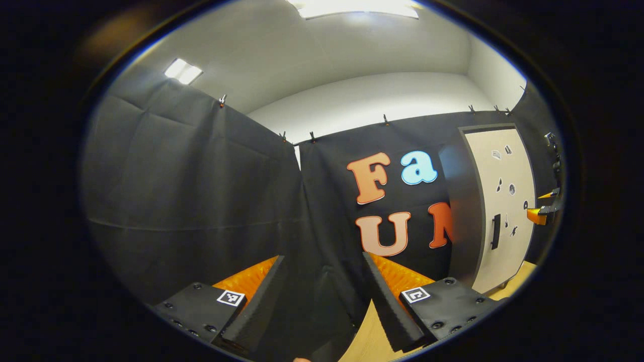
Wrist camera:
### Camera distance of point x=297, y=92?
1934 mm

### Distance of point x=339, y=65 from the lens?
1515 mm

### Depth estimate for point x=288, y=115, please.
1819 mm

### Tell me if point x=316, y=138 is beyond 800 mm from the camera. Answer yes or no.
yes

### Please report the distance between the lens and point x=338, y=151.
1111 mm

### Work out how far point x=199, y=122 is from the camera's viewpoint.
432 mm

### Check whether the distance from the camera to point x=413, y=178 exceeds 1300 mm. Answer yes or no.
no

